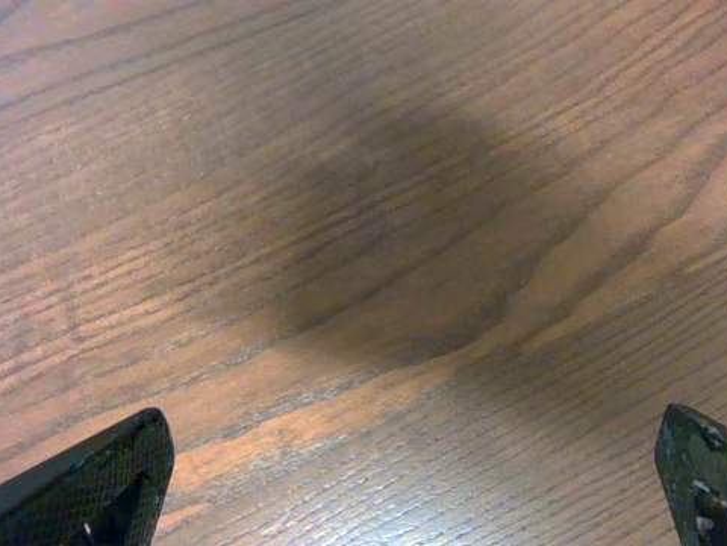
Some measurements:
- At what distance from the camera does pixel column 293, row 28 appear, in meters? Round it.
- 0.25 meters
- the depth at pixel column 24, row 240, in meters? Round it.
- 0.23 meters
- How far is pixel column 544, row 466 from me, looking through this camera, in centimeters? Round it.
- 18 centimeters
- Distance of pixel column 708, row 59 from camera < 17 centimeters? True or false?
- false
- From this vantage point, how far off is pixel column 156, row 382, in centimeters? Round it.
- 21 centimeters
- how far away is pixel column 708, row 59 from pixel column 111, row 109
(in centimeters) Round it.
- 29 centimeters
